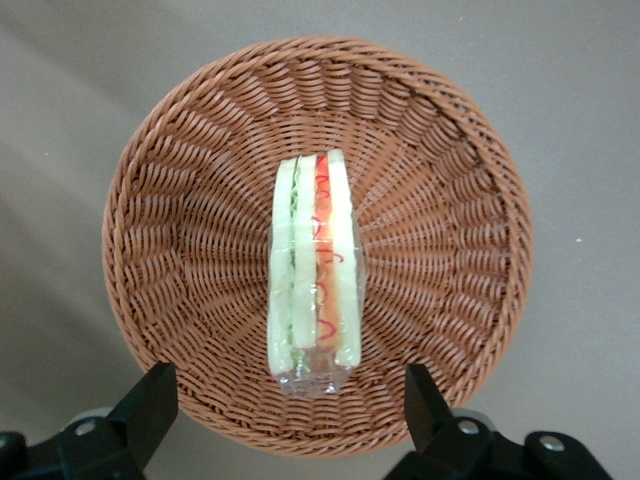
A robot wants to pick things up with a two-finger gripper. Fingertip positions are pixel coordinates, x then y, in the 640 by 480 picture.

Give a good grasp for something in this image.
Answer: [[244, 325], [392, 293]]

